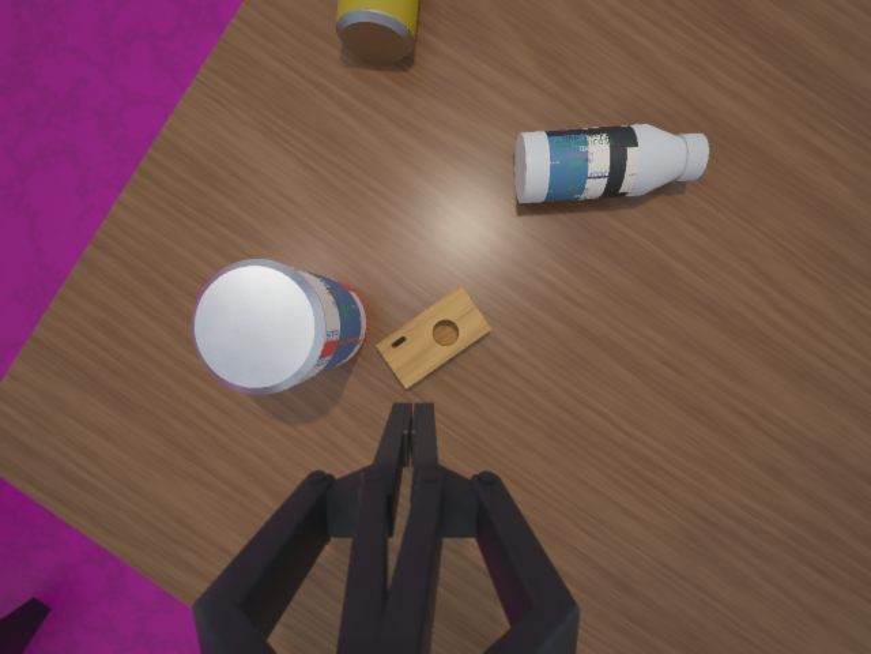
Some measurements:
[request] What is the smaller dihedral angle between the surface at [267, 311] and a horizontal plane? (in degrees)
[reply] around 0 deg
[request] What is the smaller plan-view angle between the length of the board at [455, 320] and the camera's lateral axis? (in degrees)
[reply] around 35 deg
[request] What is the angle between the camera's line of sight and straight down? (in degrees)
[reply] around 2 deg
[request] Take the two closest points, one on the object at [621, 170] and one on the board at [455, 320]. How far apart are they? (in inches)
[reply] around 2.8 inches
